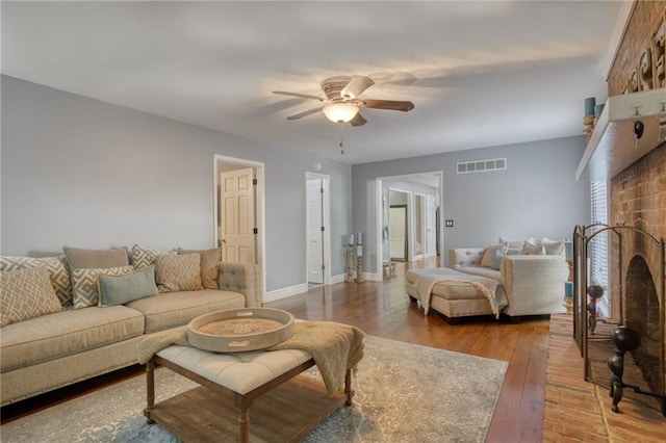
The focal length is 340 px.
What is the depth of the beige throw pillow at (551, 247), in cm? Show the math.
Endpoints: (541, 244), (565, 246)
Real span ≈ 31.1 cm
Span in pixels = √((565 − 541)² + (246 − 244)²) = 24 px
Distance = focal length × real span ÷ span in pixels = 340 × 31.1 ÷ 24 = 440.6 cm
